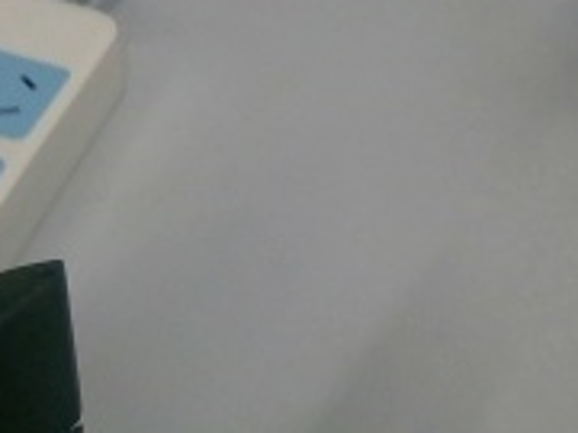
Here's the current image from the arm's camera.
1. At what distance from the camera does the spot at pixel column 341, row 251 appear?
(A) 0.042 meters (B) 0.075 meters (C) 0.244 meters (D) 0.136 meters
C
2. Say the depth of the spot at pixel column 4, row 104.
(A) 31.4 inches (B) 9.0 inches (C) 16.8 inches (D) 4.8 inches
B
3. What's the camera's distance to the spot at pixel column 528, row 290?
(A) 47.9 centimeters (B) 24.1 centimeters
B
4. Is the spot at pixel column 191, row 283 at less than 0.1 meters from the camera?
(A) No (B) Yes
A
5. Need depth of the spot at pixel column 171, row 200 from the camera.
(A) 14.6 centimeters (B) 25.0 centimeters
B
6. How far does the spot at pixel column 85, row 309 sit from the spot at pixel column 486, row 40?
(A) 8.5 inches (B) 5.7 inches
A
